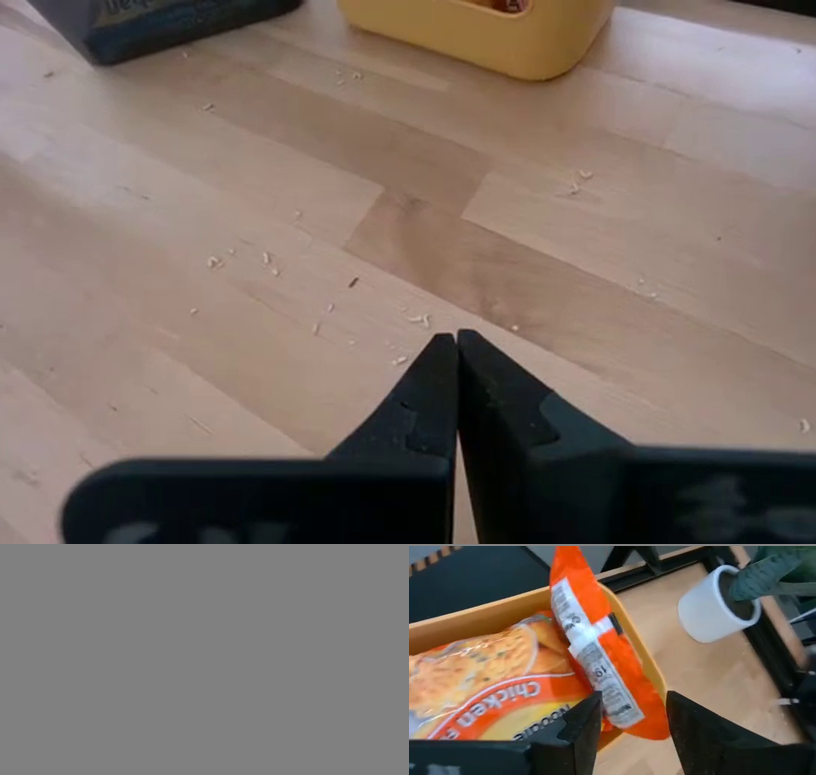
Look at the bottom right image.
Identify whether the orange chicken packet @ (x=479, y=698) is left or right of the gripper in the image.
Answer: left
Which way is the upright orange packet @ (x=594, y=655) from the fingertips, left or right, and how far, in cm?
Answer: 2.1 left
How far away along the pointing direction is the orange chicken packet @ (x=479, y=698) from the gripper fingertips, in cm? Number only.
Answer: 0.5
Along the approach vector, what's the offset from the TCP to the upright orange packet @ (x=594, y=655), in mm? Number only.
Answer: 10
